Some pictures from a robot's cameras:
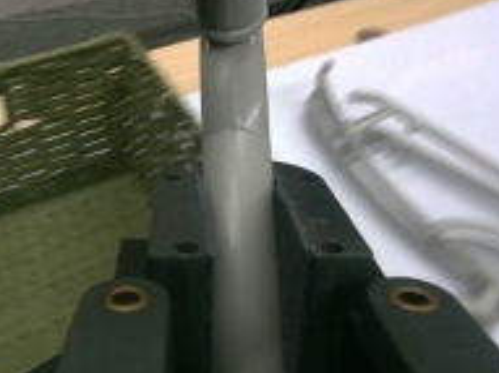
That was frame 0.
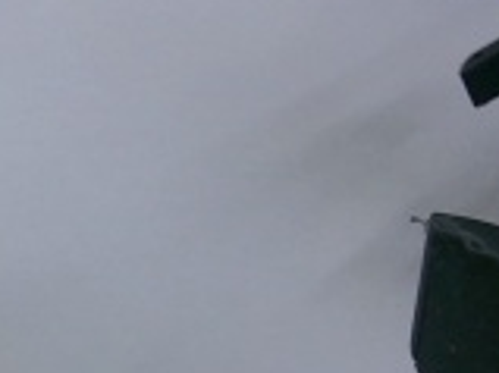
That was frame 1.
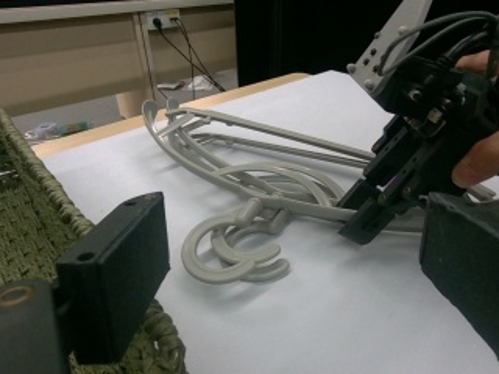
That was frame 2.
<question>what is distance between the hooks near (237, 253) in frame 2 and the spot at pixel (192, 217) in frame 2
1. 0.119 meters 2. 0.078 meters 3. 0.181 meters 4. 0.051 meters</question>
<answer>2. 0.078 meters</answer>
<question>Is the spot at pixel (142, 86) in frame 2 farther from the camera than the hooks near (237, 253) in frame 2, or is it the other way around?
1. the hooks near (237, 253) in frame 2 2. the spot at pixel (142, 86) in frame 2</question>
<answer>2. the spot at pixel (142, 86) in frame 2</answer>
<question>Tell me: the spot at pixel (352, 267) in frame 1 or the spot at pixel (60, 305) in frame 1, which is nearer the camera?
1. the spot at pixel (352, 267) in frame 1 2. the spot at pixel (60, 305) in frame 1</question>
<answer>2. the spot at pixel (60, 305) in frame 1</answer>
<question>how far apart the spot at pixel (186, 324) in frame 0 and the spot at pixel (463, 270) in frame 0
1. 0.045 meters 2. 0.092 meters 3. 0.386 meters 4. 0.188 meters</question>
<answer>3. 0.386 meters</answer>
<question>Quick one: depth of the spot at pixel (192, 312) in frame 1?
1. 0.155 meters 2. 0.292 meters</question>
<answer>2. 0.292 meters</answer>
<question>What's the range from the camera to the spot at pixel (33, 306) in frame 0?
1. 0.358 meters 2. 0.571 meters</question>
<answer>1. 0.358 meters</answer>
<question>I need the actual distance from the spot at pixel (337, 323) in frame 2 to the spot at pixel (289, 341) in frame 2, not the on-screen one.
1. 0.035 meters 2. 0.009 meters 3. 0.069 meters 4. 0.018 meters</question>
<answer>1. 0.035 meters</answer>
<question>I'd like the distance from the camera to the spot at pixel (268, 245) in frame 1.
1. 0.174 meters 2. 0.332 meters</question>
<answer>2. 0.332 meters</answer>
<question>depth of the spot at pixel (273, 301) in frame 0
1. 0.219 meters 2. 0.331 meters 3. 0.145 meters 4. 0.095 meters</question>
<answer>4. 0.095 meters</answer>
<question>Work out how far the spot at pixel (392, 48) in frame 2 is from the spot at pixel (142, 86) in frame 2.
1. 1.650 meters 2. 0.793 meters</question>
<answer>1. 1.650 meters</answer>
